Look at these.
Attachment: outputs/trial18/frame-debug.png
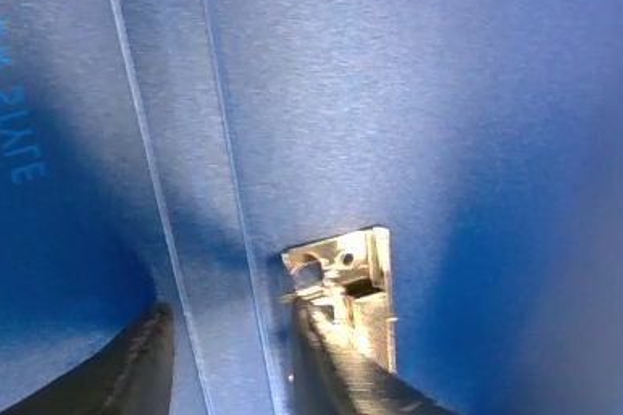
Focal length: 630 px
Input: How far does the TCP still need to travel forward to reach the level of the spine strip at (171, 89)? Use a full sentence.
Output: The along-axis distance from the fingertips to the spine strip at (171, 89) works out to 1.0in.
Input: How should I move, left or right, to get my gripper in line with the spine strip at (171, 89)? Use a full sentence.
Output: Aligning the TCP with the spine strip at (171, 89) requires a shift to the left.
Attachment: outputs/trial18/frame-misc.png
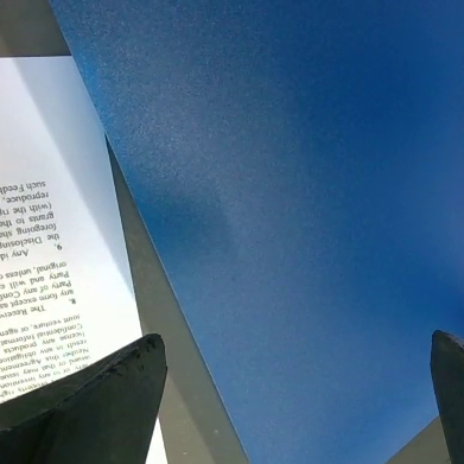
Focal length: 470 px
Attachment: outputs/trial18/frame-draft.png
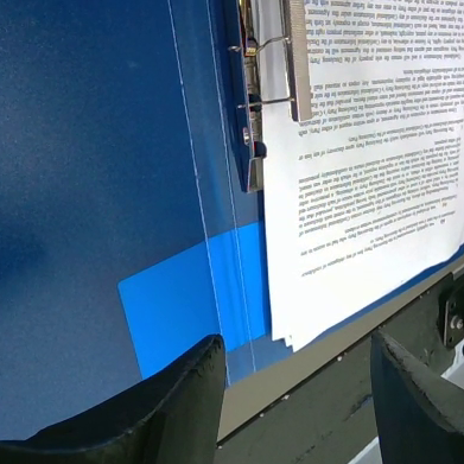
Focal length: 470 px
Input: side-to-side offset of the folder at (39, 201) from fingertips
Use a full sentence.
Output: Centering the tool tip on the folder at (39, 201) calls for a sideways translation of 3.8in to the left.
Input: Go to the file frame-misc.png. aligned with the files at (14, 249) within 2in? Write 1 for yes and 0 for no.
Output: 0
